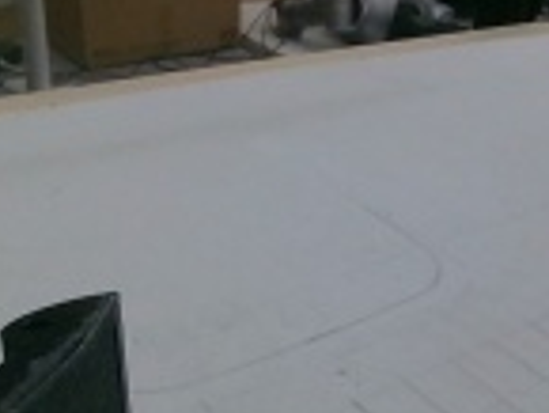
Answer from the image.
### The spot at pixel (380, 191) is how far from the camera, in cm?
Approximately 36.6 cm.

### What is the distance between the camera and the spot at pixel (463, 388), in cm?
Approximately 24.6 cm.

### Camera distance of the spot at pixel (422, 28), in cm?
Approximately 252.6 cm.

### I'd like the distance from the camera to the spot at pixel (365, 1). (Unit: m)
Approximately 2.591 m.

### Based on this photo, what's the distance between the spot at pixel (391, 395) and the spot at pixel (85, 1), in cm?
Approximately 229.0 cm.

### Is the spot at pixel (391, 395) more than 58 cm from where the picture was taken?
Nope.

